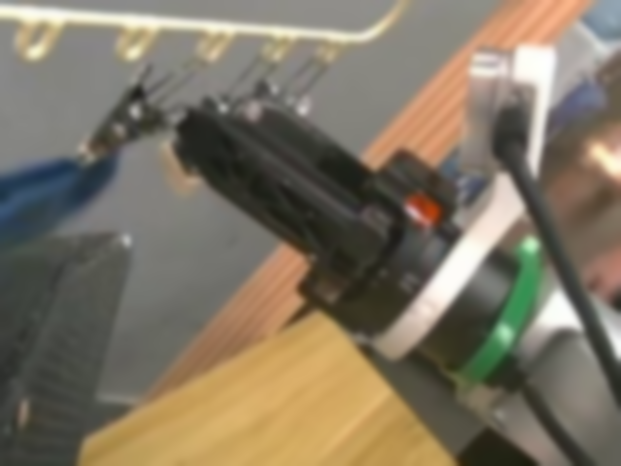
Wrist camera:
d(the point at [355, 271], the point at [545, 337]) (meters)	0.070
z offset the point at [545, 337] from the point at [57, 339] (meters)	0.192
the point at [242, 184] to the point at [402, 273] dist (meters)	0.061
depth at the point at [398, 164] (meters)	0.270
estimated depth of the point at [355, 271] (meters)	0.267
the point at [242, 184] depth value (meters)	0.271
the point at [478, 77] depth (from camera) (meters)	0.237
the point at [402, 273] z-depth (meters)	0.263
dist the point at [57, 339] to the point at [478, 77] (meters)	0.184
